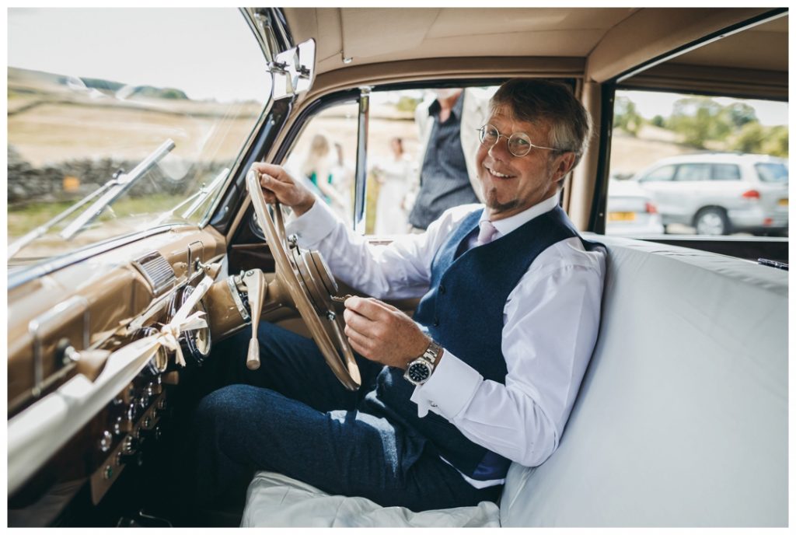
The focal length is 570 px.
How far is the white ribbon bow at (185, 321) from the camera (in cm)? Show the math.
Endpoints: (213, 280), (169, 352)
Physical size: about 17.1 cm
Apparent size = sqrt((213 - 169)^2 + (352 - 280)^2) = 84 px
Depth = focal length * physical size / apparent size = 570 * 17.1 / 84 = 116.0 cm
